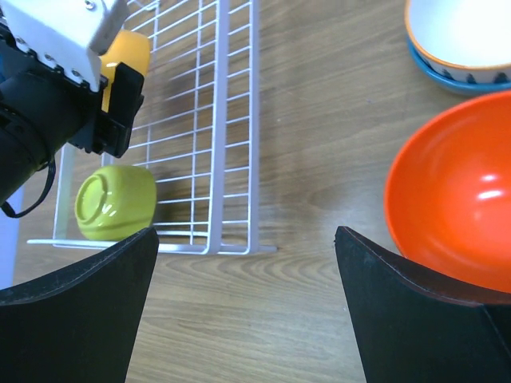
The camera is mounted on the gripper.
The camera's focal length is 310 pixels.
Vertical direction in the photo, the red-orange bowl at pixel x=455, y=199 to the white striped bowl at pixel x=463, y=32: up.
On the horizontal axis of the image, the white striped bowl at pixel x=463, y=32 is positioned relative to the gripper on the right.
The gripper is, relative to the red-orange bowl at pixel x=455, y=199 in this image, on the left.
